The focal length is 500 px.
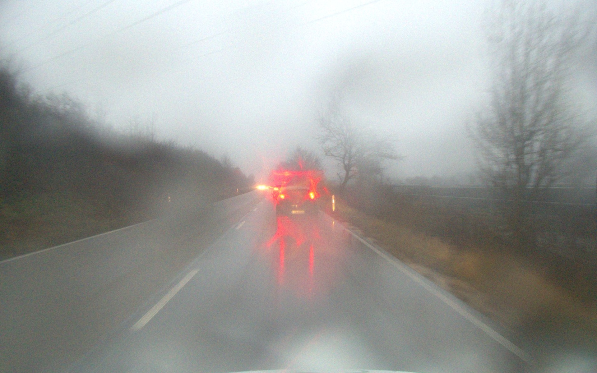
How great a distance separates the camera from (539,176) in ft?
45.9

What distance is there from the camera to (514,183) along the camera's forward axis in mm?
15163

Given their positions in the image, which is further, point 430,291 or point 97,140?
point 97,140

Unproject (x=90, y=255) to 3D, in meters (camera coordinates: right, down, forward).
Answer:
(-4.59, 1.49, 10.83)

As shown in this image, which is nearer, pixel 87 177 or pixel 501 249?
pixel 501 249

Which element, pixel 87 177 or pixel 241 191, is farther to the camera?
pixel 241 191

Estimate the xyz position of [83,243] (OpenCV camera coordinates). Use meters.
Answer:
(-5.81, 1.52, 13.29)

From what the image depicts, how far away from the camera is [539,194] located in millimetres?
15156

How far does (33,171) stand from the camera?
21.1 metres

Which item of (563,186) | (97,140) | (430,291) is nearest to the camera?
(430,291)

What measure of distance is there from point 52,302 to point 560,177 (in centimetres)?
1394

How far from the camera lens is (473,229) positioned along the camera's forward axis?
20291 mm

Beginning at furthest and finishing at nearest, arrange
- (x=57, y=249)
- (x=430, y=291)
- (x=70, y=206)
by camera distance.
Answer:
(x=70, y=206), (x=57, y=249), (x=430, y=291)

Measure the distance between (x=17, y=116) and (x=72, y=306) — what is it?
55.1ft

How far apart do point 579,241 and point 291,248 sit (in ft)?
32.5

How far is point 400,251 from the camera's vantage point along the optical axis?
12.0 m

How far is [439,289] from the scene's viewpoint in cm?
762

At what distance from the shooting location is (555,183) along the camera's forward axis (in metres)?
15.3

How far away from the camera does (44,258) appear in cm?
1095

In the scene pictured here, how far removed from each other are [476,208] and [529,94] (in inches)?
270

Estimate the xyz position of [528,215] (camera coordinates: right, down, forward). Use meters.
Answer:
(6.79, 0.92, 15.16)

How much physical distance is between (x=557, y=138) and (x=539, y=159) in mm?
1029

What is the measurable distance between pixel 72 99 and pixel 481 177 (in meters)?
19.9
